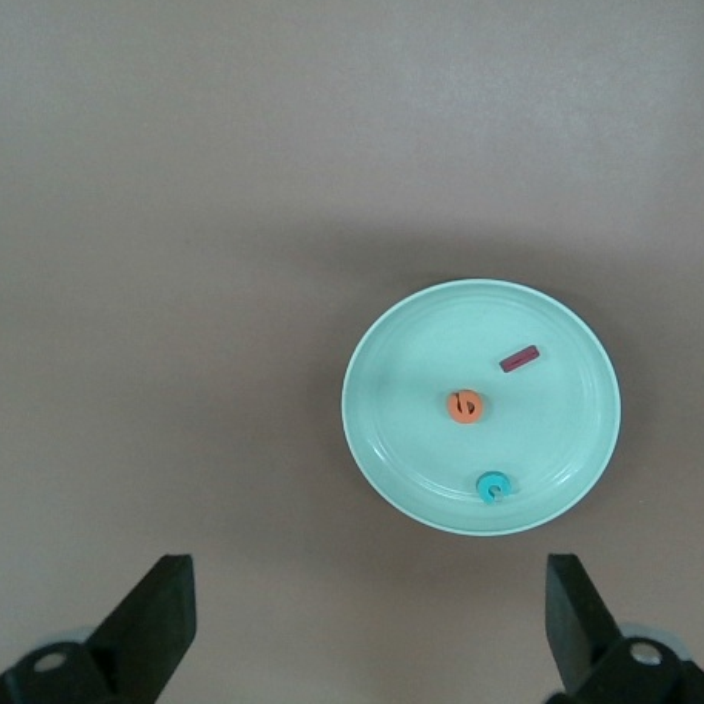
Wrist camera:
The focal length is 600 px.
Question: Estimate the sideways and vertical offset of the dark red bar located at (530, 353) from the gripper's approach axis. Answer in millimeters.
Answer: 96 mm right, 30 mm up

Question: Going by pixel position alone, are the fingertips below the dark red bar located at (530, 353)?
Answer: yes

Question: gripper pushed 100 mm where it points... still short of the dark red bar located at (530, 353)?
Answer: yes

